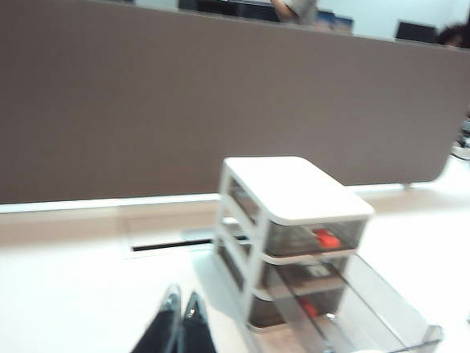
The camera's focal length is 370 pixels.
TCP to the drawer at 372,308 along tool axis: 220 mm
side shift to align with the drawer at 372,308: right: 181 mm
